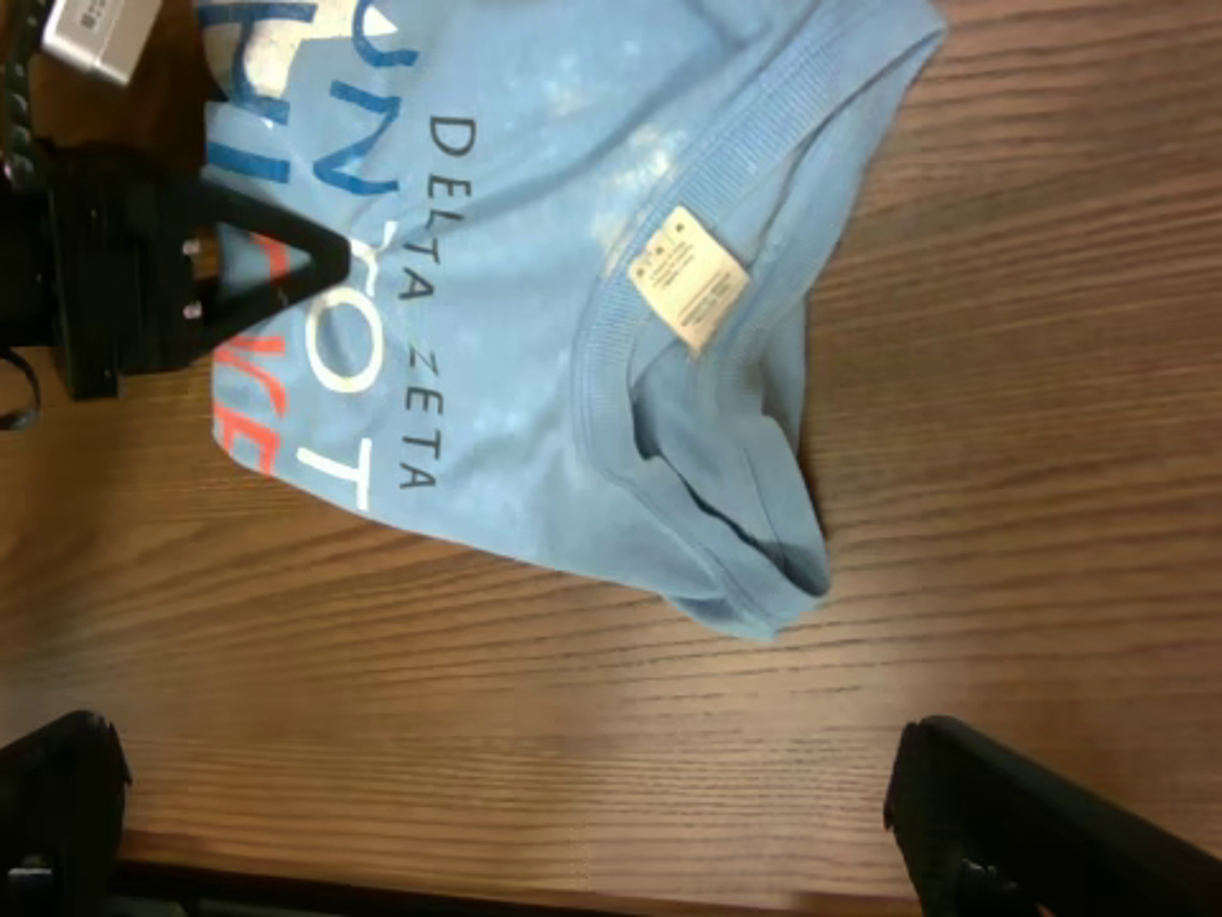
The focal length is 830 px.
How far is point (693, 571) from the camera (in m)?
0.302
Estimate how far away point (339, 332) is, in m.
0.307
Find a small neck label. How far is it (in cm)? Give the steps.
Location: (686, 276)
Endpoints: (649, 239), (725, 315)
Span in pixels = √((725 − 649)² + (315 − 239)²) = 107 px
True span ≈ 3.5 cm
Distance = focal length × true span ÷ span in pixels = 830 × 3.5 ÷ 107 = 27.1 cm
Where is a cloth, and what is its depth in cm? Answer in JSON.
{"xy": [477, 396], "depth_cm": 30.2}
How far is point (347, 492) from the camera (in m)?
0.331
